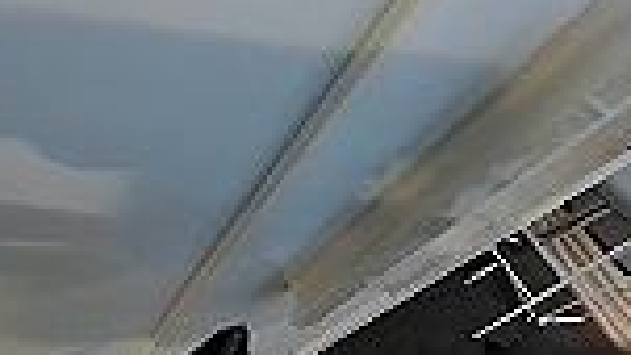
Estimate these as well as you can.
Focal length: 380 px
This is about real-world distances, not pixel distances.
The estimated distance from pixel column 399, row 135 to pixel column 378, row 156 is 1.2 cm.
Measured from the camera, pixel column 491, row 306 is 189.0 cm away.
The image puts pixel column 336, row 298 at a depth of 20.0 cm.
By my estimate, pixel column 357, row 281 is 18.9 cm from the camera.
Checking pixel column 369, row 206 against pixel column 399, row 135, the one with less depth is pixel column 399, row 135.
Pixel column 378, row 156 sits 15.1 cm from the camera.
